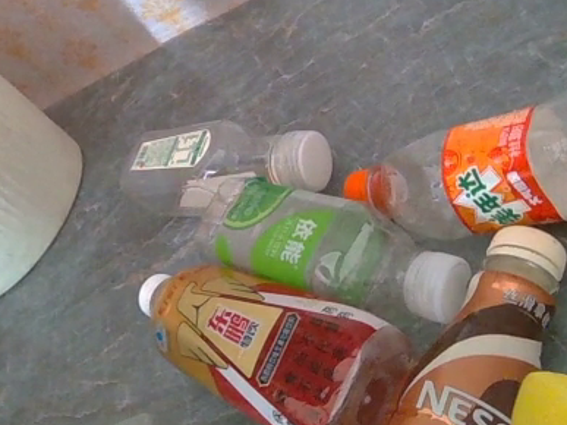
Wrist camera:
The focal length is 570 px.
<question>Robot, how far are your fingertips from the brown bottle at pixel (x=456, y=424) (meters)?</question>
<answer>Roughly 0.151 m.</answer>
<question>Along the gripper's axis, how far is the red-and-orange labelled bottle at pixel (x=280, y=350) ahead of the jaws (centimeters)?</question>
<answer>Roughly 13.2 cm.</answer>
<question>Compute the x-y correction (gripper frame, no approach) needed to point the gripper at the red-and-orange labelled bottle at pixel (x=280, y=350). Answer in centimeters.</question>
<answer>2.4 cm to the right, then 10.9 cm down.</answer>
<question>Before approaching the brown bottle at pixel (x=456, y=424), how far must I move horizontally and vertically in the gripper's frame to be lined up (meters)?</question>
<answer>0.083 m to the right, then 0.097 m down.</answer>
